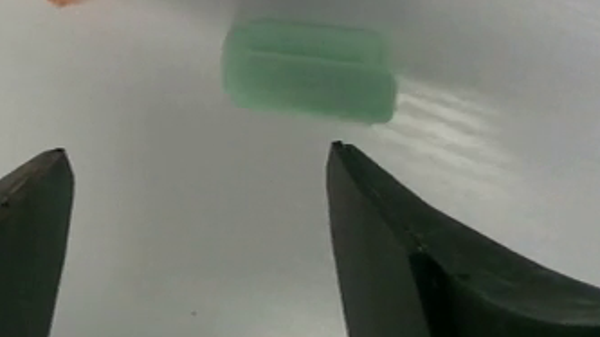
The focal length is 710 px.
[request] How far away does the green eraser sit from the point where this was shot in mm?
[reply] Depth: 172 millimeters.
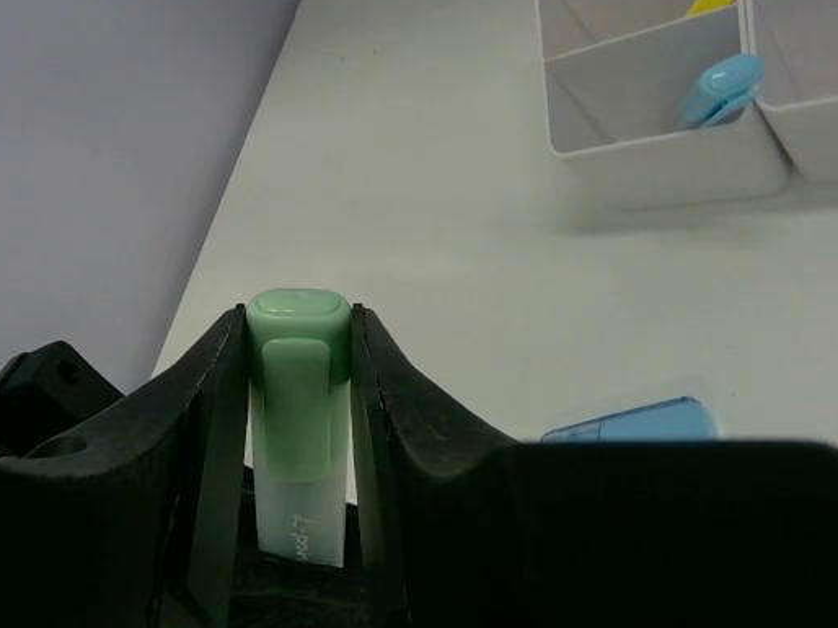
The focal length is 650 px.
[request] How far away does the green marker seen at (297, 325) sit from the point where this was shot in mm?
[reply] Depth: 135 millimeters.
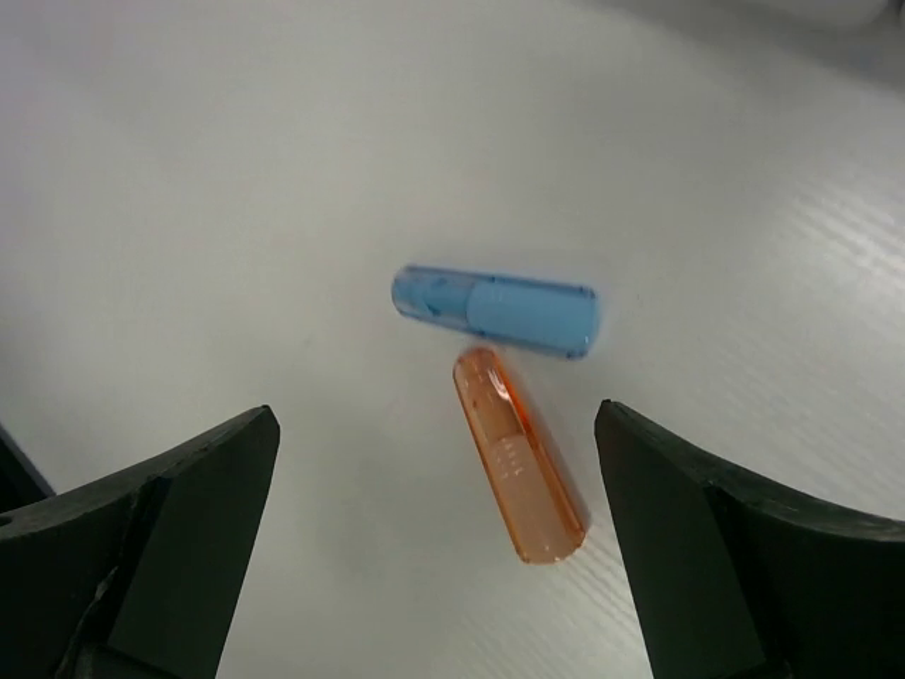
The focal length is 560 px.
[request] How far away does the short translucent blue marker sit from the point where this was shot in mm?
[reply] Depth: 203 millimeters.
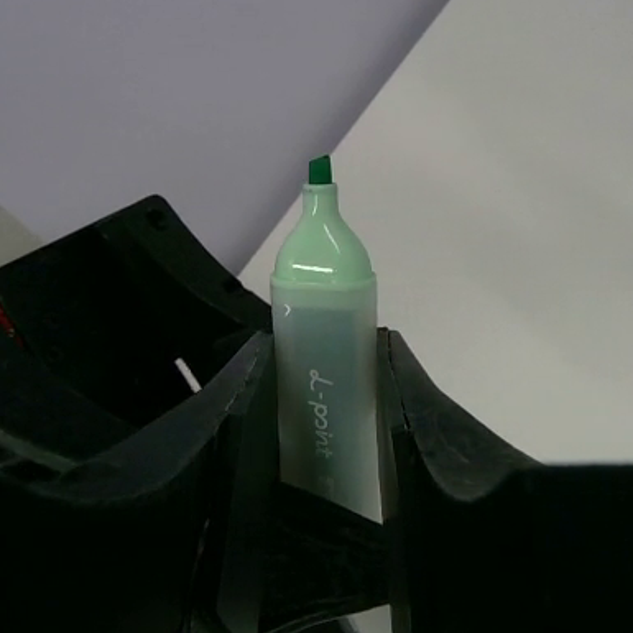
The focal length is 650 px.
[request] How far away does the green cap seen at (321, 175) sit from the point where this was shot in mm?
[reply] Depth: 140 millimeters.
